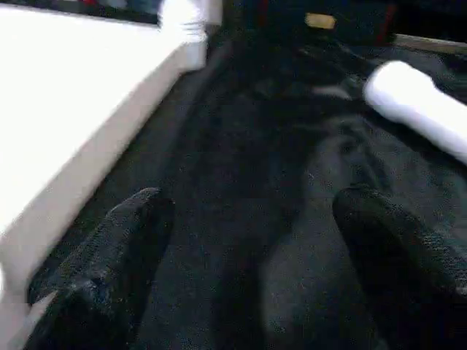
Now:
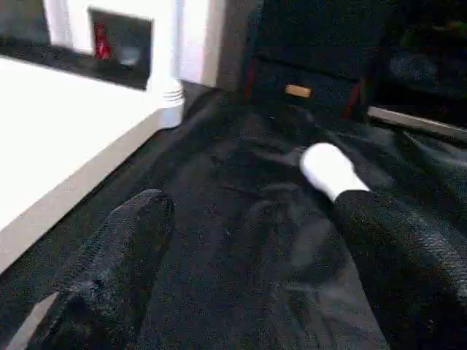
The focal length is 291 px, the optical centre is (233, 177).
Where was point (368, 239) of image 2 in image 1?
on the gripper
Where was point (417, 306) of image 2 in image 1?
on the gripper
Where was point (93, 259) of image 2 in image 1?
on the gripper
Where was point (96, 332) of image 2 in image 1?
on the gripper
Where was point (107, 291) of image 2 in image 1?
on the gripper
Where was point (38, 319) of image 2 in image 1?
on the gripper
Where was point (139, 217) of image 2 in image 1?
on the gripper
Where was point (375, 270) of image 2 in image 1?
on the gripper
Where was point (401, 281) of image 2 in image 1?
on the gripper
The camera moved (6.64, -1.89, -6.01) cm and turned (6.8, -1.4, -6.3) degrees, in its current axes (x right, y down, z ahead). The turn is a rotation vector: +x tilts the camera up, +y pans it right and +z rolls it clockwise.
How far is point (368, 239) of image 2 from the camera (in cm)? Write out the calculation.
In image 1: it moves with the camera, so can't triangulate
Depth ≈ 8.2 cm
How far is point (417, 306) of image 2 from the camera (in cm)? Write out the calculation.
In image 1: it moves with the camera, so can't triangulate
Depth ≈ 6.5 cm
